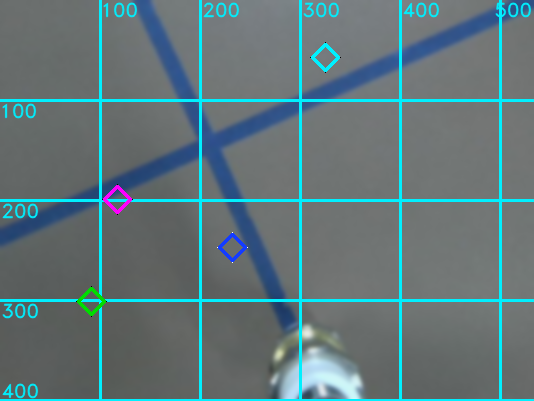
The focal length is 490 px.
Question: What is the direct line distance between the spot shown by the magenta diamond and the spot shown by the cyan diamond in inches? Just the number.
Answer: 5.9

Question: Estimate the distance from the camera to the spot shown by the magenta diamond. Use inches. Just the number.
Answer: 11.6

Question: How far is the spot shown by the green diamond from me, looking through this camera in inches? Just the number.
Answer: 11.6

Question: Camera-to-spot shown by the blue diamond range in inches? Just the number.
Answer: 11.5

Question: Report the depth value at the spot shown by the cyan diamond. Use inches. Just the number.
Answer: 11.4

